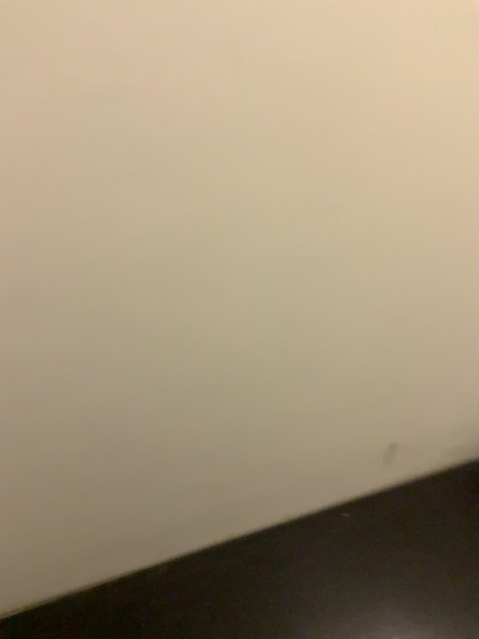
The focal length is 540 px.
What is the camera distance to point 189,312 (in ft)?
2.42

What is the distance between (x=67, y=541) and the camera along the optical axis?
1037 mm

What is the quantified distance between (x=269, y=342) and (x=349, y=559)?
2.06 ft

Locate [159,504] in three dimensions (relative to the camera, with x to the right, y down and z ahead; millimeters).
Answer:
(-154, 374, 1048)

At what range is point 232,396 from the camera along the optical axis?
0.89 metres

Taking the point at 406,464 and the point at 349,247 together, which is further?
the point at 406,464

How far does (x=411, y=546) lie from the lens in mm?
1173

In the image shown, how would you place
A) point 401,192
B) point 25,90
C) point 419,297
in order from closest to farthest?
point 25,90, point 401,192, point 419,297

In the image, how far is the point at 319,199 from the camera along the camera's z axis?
68 cm

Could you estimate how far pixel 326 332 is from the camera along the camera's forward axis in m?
0.85

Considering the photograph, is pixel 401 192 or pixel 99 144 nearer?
pixel 99 144

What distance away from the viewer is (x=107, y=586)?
1.17 metres

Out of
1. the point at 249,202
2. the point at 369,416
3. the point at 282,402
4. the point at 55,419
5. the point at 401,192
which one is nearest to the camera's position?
the point at 249,202

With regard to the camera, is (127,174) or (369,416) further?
(369,416)

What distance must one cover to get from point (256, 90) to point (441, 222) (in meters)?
0.35

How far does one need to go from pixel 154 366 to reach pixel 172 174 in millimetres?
307

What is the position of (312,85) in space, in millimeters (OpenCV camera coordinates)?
(78, -243, 573)

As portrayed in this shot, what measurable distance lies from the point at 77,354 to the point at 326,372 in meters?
0.42

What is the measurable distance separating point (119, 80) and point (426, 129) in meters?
0.37

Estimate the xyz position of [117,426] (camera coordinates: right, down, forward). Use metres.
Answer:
(-0.19, 0.18, 0.85)

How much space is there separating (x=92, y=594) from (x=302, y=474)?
53cm

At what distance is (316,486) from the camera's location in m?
1.19

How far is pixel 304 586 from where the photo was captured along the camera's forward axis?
113 cm
